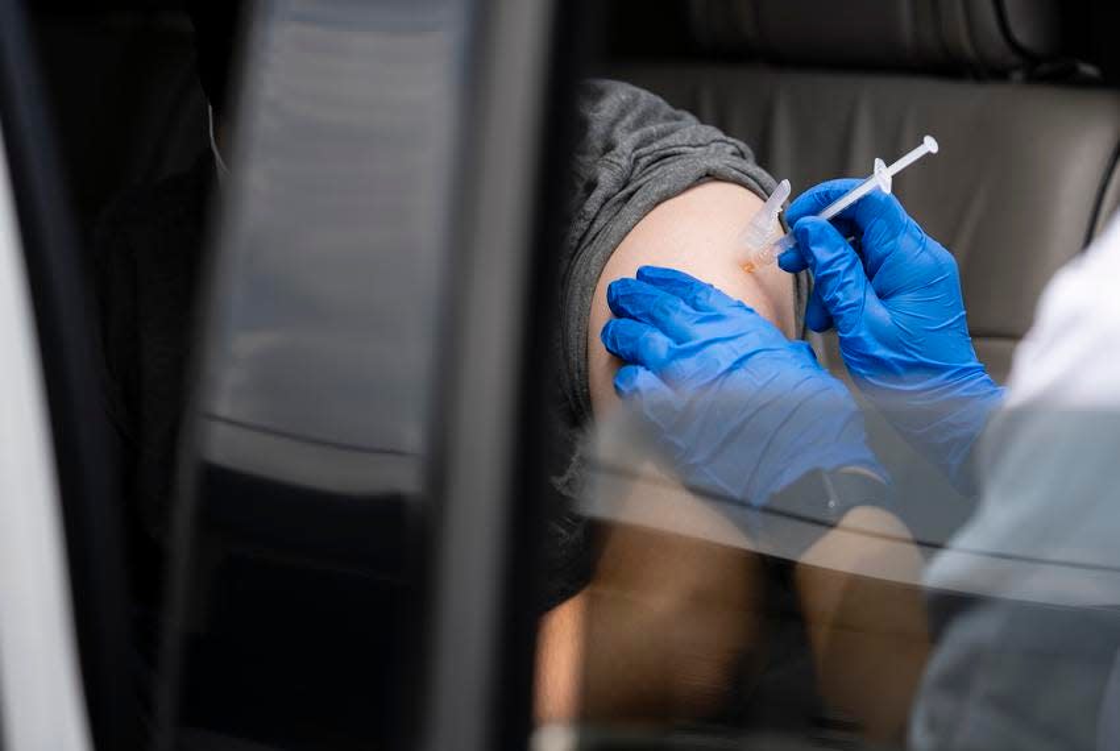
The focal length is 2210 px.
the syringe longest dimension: 11.6 centimetres
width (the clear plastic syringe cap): 1.3 centimetres
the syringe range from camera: 112.4 centimetres
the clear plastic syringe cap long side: 4.2 centimetres
